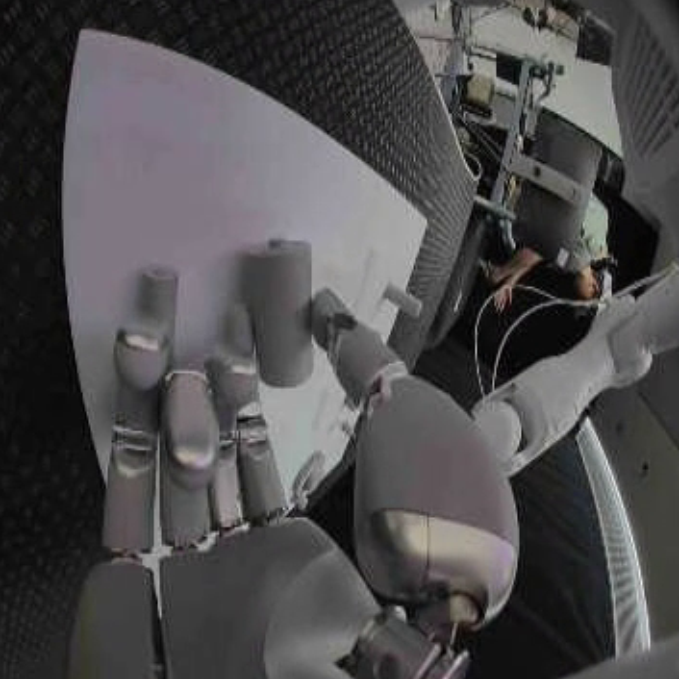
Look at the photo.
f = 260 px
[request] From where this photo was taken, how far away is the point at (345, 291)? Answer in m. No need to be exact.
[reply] 0.22 m
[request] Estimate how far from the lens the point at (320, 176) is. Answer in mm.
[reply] 148 mm
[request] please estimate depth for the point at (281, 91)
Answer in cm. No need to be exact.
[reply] 11 cm
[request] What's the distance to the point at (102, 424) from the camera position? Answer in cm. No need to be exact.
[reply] 8 cm
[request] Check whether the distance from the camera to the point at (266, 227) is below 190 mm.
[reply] Yes
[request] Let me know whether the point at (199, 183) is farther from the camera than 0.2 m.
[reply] No
